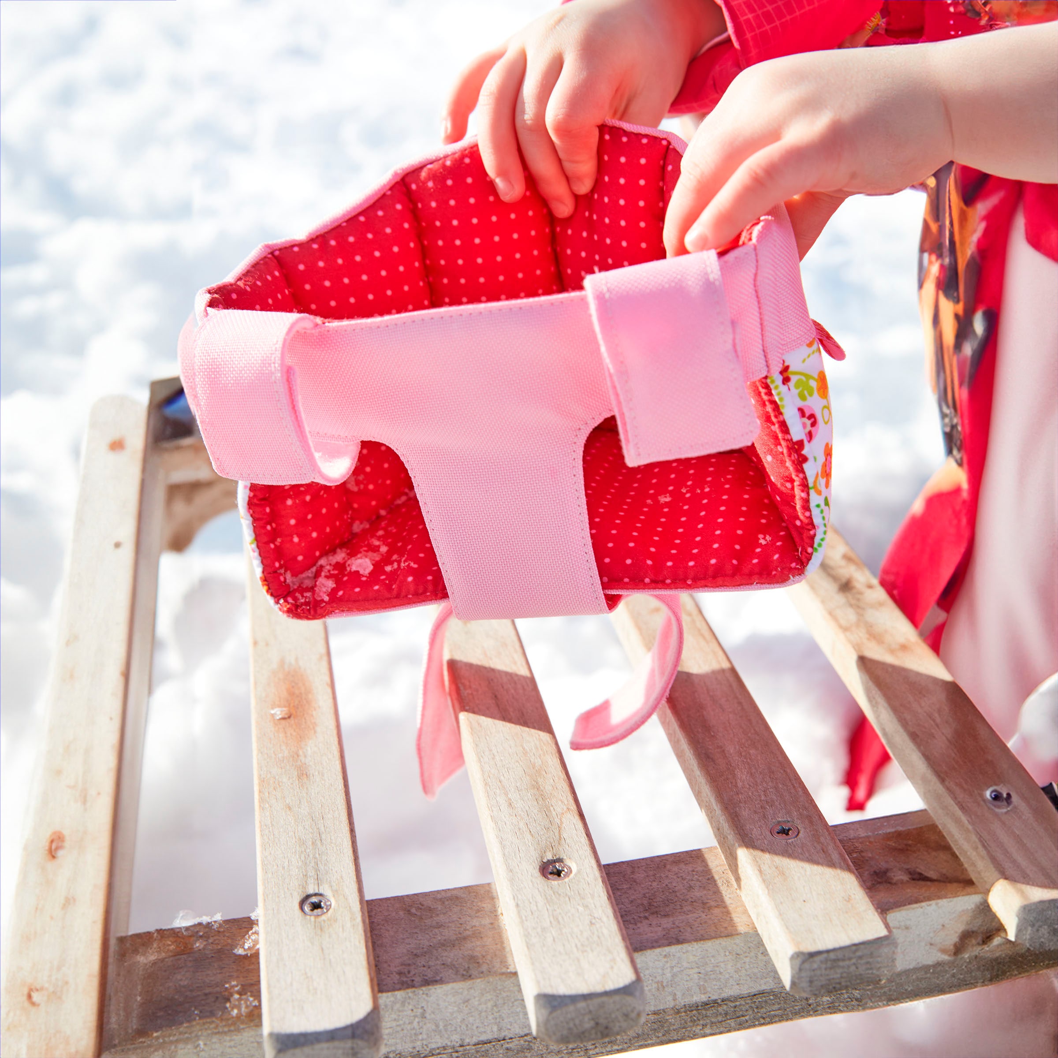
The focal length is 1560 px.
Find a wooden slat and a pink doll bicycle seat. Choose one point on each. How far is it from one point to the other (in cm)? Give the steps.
Wooden slat: pixel (538, 835), depth ~ 50.8 cm
Pink doll bicycle seat: pixel (519, 408), depth ~ 46.1 cm
Gap across the image ~ 13.5 cm
Depth gap = 50.8 - 46.1 = 4.7 cm
Total distance = sqrt(gap across the image**2 + depth gap**2) = sqrt(13.5**2 + 4.7**2) = 14.3 cm
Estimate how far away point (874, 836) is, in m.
0.530
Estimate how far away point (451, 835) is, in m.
0.673
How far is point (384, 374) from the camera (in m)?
0.454
